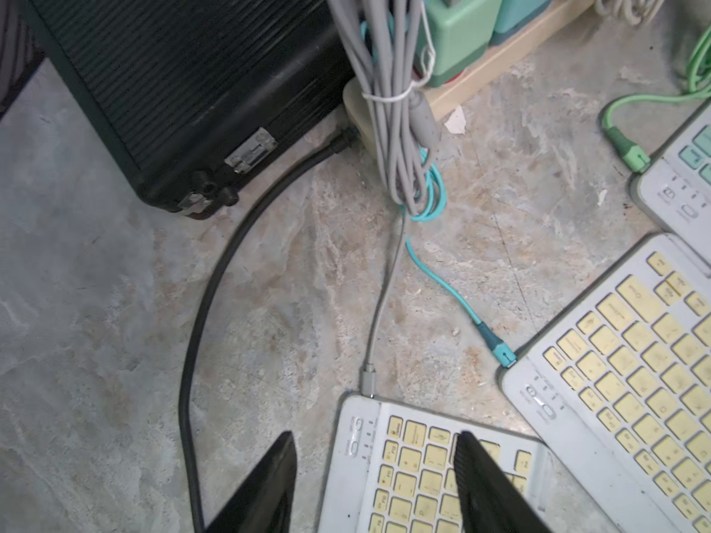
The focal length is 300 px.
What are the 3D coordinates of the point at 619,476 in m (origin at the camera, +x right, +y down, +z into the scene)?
(0.176, 0.131, 0.185)

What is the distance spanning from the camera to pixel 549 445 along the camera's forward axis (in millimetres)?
195

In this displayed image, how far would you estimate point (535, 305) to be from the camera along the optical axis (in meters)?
0.20

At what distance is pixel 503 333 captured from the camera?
0.20 meters

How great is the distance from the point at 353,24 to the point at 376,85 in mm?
21

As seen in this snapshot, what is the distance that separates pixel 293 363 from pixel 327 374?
0.090 ft

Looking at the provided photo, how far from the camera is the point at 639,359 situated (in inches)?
7.31

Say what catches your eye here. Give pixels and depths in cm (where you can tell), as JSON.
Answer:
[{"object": "thick black cable", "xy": [203, 315]}, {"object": "teal plug", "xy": [500, 352], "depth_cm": 19.9}, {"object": "green plug", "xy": [629, 150], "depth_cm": 18.8}, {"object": "grey plug", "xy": [367, 380], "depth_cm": 21.6}]

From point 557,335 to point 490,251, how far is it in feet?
0.23

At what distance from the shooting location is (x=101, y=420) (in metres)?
0.26

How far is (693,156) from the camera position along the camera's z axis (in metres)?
0.18

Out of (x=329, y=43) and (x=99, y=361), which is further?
(x=99, y=361)

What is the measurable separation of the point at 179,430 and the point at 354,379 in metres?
0.15

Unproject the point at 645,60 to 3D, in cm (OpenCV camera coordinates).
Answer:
(19.9, -13.2, 19.4)

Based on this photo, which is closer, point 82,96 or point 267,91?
point 267,91

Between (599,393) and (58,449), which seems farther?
(58,449)

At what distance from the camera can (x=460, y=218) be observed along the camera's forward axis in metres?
0.21

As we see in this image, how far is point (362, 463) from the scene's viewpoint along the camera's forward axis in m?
0.22
